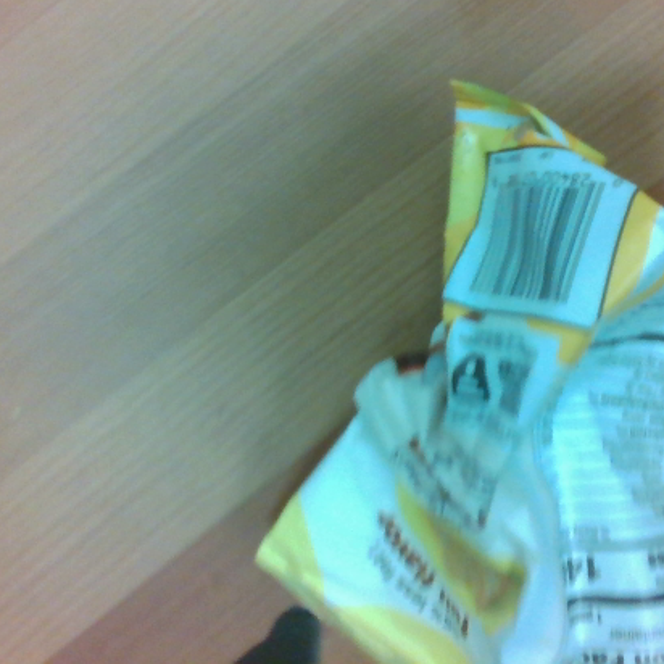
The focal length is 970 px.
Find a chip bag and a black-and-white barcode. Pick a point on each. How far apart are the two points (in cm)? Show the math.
Chip bag: pixel (502, 511), depth ≈ 16.3 cm
Black-and-white barcode: pixel (540, 219), depth ≈ 16.5 cm
Offset in the image plane ≈ 4.9 cm
Depth offset = 16.5 − 16.3 = 0.2 cm
Distance = √(offset in the image plane² + depth offset²) = √(4.9² + 0.2²) = 4.9 cm
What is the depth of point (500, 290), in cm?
16.9
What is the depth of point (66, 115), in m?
0.21
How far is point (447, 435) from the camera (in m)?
0.18
